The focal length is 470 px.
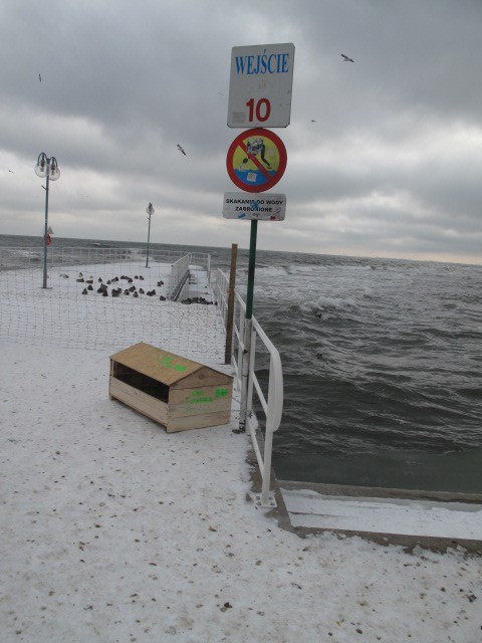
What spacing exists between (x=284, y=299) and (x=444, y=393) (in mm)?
14958

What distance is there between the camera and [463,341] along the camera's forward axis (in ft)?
46.6

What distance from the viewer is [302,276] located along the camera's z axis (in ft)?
148

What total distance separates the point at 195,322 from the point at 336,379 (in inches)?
149

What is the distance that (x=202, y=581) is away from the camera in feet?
8.30

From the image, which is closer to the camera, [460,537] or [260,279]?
[460,537]

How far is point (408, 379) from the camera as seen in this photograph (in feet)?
30.3

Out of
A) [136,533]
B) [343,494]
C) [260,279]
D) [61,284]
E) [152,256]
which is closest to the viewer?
[136,533]

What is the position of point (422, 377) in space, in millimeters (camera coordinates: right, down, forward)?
(3654, 1123, 9453)

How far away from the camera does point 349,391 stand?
8.21 m

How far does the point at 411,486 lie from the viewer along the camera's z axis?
15.8ft

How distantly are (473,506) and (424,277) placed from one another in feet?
198

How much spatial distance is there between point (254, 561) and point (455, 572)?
1174mm

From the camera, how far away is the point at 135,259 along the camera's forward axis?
37.8m

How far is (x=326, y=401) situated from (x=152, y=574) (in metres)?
5.48

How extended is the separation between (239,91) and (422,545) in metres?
3.79

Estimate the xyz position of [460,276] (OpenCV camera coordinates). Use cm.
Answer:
(3334, -679, 7125)

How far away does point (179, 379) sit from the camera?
14.0 feet

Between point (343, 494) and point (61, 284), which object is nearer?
point (343, 494)

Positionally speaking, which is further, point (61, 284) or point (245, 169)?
point (61, 284)

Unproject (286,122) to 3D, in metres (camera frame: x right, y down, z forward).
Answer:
(0.39, -1.69, 3.97)

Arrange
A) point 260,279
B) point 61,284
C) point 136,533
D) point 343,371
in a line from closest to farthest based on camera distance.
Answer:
point 136,533, point 343,371, point 61,284, point 260,279

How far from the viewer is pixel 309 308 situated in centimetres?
1964
